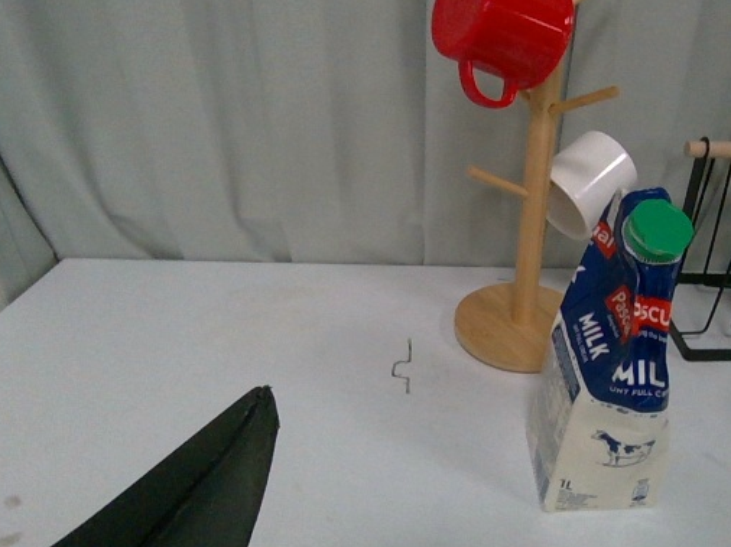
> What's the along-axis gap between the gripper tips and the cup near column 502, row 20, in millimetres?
Approximately 301 millimetres.
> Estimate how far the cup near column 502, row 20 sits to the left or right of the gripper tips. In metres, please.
Roughly 0.024 metres right.
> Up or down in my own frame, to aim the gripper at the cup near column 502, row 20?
It's up.
